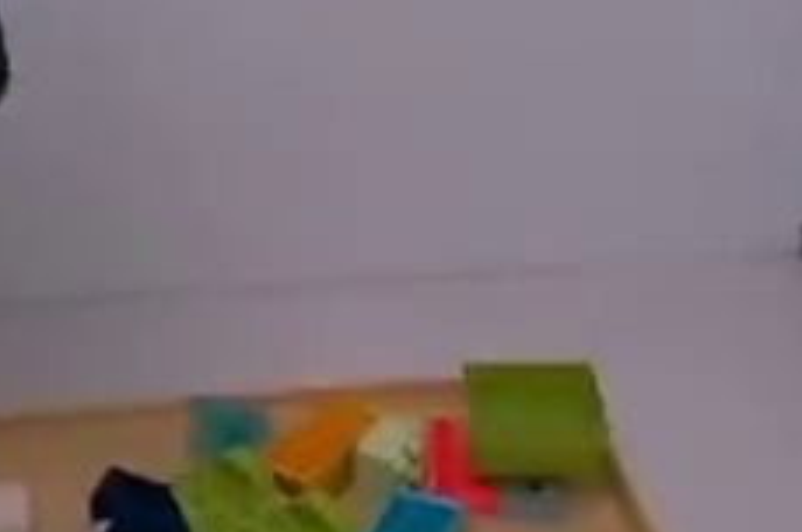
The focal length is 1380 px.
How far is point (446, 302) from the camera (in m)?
0.81
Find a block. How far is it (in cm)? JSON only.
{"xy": [537, 414], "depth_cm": 63.8}
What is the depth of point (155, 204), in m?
0.81
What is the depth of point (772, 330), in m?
0.78
